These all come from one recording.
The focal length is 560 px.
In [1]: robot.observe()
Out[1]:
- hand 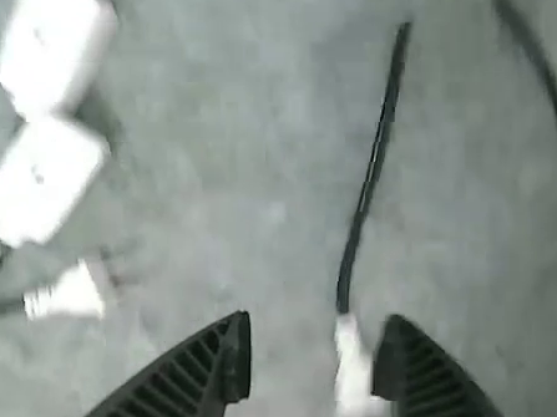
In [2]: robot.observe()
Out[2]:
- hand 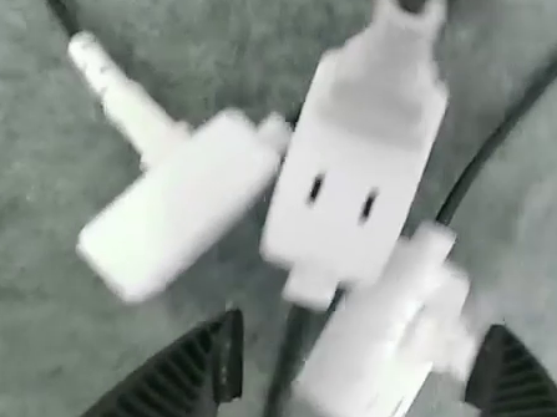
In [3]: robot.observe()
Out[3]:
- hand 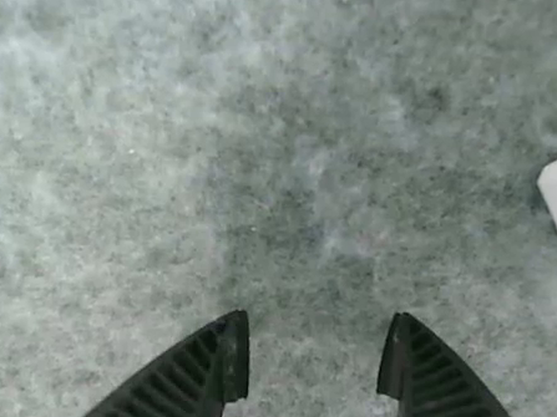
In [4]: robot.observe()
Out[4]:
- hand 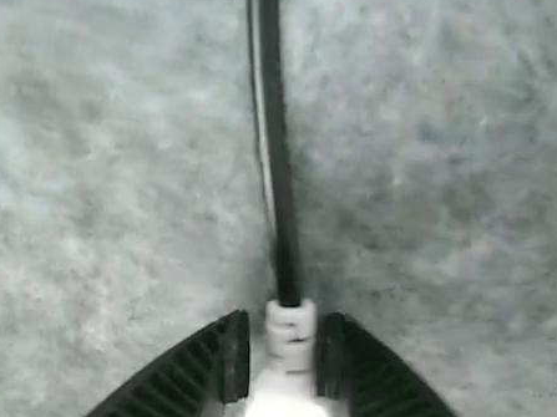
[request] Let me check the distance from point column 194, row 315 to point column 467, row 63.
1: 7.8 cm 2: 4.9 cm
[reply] 1
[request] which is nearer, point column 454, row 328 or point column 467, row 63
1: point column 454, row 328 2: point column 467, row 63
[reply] 2
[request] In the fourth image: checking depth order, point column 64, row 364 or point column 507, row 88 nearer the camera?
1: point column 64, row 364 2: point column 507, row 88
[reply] 2
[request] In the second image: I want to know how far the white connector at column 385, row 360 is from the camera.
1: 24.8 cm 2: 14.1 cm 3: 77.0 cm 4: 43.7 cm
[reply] 2
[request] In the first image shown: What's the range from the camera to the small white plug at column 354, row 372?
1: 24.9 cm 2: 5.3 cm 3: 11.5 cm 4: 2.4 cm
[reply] 1
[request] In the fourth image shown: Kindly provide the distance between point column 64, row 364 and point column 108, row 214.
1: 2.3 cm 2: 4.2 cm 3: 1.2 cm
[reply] 2
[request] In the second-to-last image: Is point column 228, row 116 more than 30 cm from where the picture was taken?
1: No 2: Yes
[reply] 1
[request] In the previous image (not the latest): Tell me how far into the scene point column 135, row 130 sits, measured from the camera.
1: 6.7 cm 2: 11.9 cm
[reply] 2
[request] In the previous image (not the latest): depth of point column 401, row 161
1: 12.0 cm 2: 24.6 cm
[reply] 1
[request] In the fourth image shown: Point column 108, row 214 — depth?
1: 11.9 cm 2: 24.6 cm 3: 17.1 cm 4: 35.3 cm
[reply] 1
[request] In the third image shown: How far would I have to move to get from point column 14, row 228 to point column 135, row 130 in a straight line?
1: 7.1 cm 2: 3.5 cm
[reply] 2
